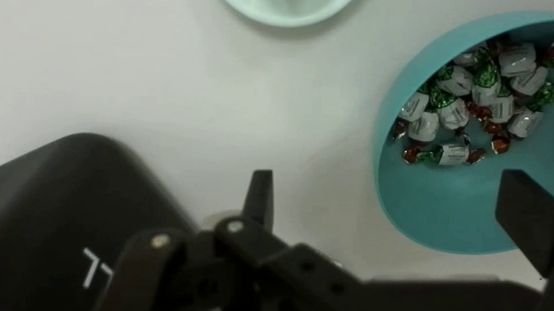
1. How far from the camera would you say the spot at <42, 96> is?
Approximately 0.288 meters.
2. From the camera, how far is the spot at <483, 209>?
Approximately 0.293 meters.
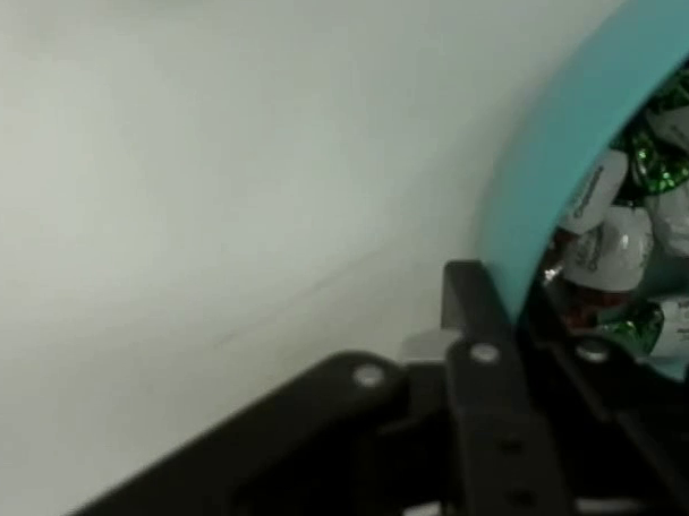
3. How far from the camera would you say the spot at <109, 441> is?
Approximately 0.226 meters.
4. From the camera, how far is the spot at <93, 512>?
Approximately 0.094 meters.
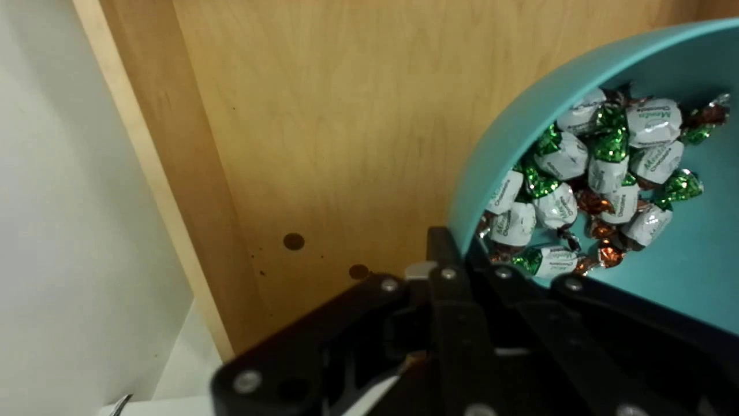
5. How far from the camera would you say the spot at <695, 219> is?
Approximately 0.207 meters.
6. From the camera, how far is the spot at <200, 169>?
Approximately 0.309 meters.
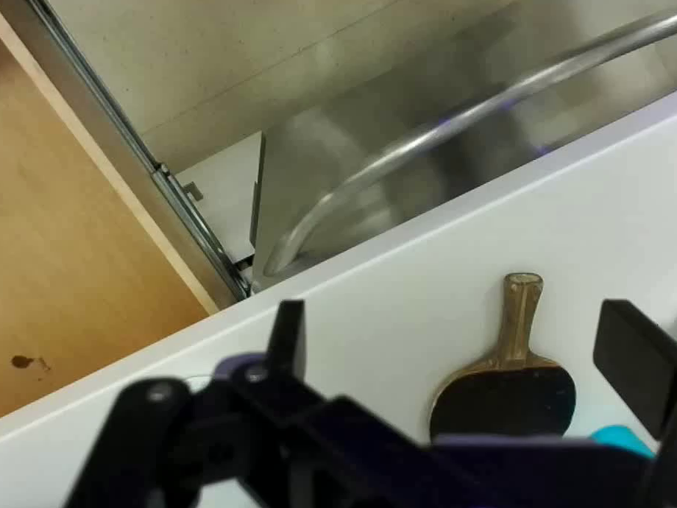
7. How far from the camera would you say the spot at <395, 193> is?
Approximately 0.520 meters.
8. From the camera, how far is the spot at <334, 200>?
Approximately 0.485 meters.
